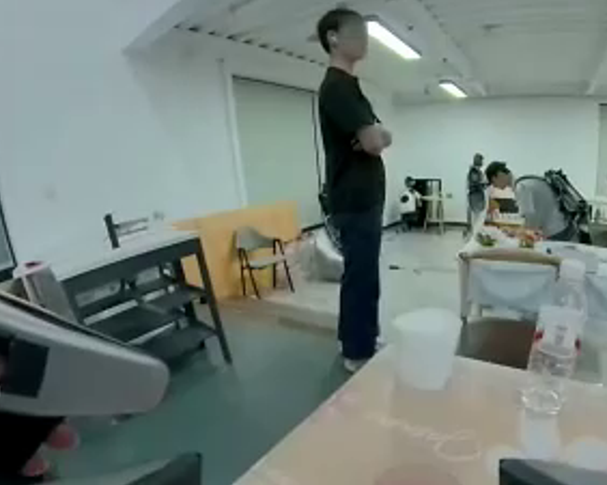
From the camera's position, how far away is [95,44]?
2.348 meters

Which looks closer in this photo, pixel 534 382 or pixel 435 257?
pixel 534 382

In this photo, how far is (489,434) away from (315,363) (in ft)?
4.812

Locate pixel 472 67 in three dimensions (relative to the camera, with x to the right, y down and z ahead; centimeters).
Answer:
(236.7, -264.0, 420.3)

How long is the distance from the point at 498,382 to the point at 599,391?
0.560 feet

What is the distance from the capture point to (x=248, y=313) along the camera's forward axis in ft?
8.686

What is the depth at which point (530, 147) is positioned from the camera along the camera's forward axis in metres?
4.627

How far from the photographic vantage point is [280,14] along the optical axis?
2839 millimetres

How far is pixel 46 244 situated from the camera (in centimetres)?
218.5

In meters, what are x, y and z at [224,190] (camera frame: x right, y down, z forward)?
(-0.819, -0.545, 3.419)

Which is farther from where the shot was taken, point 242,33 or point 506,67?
point 506,67

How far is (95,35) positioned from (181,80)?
2.840 ft

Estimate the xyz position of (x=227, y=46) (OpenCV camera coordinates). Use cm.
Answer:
(-83.7, -209.7, 331.1)

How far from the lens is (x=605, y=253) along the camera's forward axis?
1.609m

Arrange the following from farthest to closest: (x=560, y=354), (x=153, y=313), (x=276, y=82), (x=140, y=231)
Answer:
1. (x=276, y=82)
2. (x=140, y=231)
3. (x=153, y=313)
4. (x=560, y=354)

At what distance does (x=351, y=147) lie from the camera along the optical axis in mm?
1287

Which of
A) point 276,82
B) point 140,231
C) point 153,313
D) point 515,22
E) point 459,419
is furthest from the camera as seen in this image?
point 276,82

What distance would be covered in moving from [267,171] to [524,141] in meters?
4.189

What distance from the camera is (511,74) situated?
4224 millimetres

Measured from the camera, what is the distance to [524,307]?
156.7cm

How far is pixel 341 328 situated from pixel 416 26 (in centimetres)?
332.2

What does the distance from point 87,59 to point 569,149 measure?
20.855ft
